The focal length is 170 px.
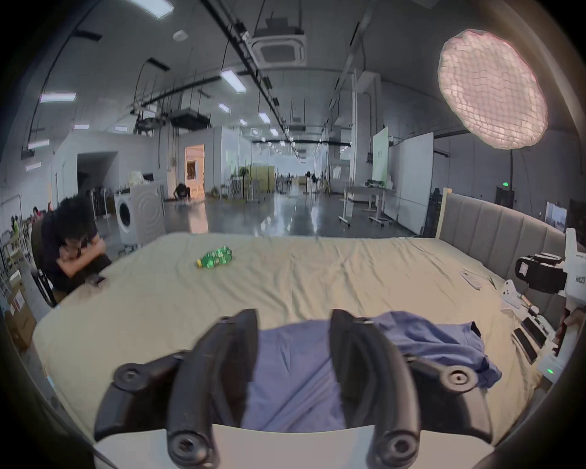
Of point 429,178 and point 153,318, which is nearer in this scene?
point 153,318

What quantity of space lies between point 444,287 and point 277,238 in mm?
874

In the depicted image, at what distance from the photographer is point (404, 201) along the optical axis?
9.952 ft

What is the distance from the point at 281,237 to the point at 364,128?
590.5 centimetres

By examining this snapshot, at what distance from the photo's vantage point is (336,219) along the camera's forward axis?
356.6 cm

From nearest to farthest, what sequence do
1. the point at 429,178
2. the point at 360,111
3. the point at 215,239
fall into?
the point at 215,239 < the point at 429,178 < the point at 360,111

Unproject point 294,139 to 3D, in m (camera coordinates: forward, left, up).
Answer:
(6.886, -0.063, 4.126)

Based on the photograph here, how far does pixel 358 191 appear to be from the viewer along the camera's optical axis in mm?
3036

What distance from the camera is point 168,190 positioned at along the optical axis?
5.783 m

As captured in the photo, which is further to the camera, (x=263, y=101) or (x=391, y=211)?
(x=263, y=101)

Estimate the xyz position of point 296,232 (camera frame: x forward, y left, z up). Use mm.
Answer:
(2811, -49, 37)

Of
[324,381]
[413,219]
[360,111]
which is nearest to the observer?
[324,381]

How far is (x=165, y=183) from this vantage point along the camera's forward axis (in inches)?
223.37

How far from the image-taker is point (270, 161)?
7.013m

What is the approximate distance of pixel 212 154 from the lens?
6.086 m

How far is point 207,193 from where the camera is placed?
21.351 ft

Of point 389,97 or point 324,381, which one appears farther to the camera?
point 389,97

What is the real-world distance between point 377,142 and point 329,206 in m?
2.242

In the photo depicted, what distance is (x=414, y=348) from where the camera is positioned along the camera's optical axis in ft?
0.945

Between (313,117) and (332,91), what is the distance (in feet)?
5.426

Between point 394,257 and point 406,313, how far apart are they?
1.386 ft

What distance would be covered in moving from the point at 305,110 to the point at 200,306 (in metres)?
8.479

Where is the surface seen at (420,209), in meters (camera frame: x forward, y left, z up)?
(2.426, -2.152, 0.429)
